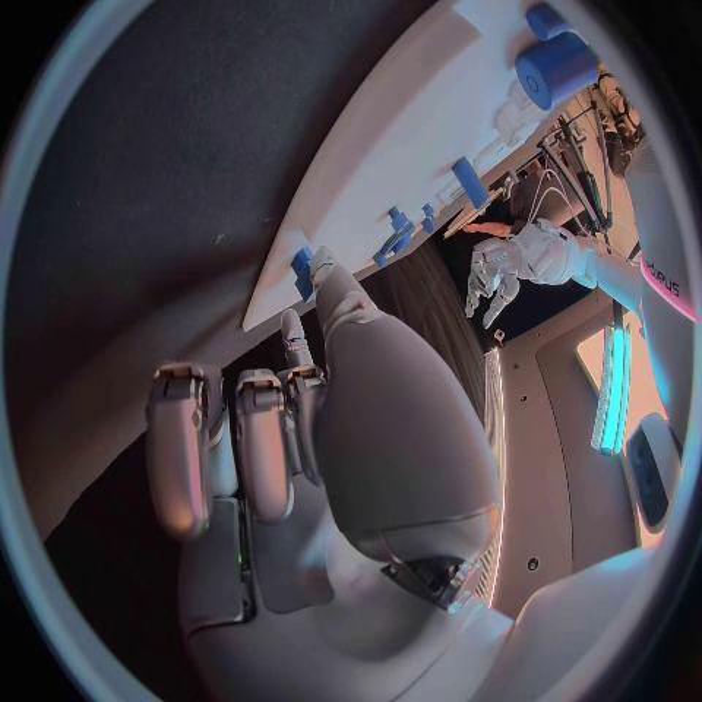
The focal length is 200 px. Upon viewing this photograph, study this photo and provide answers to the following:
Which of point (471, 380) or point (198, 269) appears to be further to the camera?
point (471, 380)

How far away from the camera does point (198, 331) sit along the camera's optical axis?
120mm

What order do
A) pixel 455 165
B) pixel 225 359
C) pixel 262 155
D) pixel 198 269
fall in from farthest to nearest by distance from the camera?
1. pixel 225 359
2. pixel 455 165
3. pixel 198 269
4. pixel 262 155

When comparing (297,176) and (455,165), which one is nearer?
(297,176)

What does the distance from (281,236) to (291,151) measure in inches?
1.74

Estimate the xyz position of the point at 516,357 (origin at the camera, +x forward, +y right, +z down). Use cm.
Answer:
(220.4, 246.5, 8.7)

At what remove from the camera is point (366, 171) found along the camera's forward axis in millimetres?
75

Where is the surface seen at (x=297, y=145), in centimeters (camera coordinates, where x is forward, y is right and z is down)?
(6.4, -2.0, -6.8)

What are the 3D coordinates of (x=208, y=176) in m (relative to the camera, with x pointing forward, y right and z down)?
(0.048, -0.047, -0.048)

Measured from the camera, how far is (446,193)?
0.23 metres

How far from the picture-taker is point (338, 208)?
9.0 cm

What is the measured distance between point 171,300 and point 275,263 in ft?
0.22

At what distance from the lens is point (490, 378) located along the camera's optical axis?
2298 millimetres

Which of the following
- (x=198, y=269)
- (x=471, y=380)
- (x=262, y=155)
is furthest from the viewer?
(x=471, y=380)

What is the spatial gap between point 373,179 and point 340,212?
23 mm

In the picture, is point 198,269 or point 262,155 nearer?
point 262,155

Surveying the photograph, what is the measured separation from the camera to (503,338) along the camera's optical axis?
2.56 metres

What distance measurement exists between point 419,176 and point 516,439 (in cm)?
225.1

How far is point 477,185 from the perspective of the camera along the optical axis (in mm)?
118

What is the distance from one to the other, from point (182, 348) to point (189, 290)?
0.06m

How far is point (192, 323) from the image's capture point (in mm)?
108

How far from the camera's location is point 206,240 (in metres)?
0.07

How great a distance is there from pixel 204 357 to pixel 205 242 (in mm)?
123
